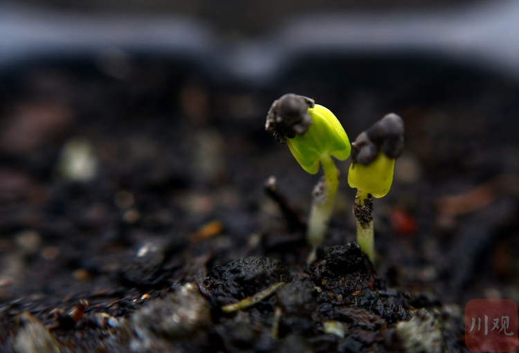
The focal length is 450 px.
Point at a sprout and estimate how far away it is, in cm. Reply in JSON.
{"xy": [312, 150], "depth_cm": 8.7}
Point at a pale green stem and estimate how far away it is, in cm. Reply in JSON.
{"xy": [323, 203], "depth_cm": 9.5}
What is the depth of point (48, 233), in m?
0.121
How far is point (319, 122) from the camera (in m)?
0.083
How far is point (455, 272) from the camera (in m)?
0.112
